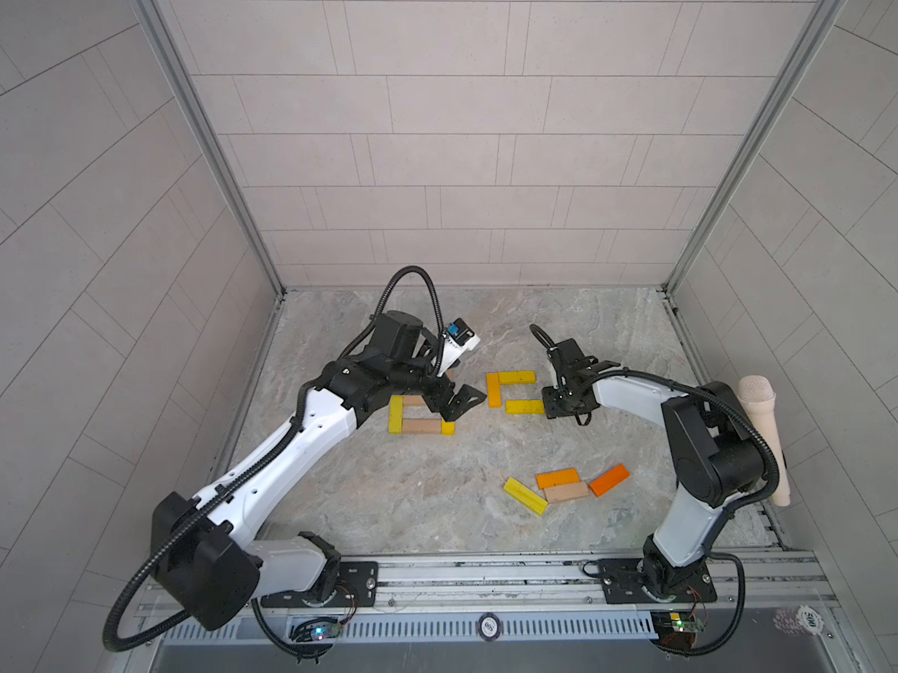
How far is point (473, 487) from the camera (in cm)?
86.0
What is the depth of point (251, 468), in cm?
43.9
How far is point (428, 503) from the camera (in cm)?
84.2
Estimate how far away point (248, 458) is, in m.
0.450
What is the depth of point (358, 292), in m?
1.219
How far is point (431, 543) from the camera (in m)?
0.795
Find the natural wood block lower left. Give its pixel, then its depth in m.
(411, 425), 0.943 m
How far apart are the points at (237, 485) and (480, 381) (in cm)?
67.2
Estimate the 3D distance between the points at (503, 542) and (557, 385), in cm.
32.5
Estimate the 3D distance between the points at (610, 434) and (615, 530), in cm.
20.3
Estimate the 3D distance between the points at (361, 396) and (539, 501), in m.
0.492
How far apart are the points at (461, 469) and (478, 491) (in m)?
0.058
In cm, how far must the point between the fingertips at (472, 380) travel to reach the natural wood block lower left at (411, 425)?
27.7
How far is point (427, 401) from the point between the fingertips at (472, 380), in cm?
10.5
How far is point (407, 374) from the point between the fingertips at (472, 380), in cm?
15.6
